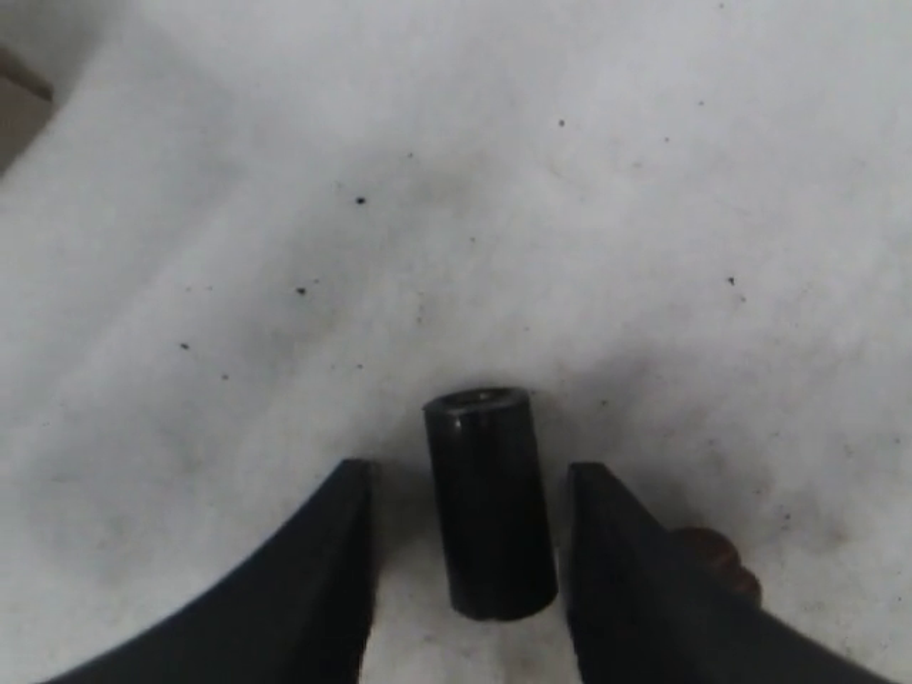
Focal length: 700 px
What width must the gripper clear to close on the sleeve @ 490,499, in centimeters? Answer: 1.8 cm.
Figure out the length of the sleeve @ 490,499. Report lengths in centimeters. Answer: 3.8 cm.
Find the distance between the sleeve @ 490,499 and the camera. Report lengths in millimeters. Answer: 115 mm.
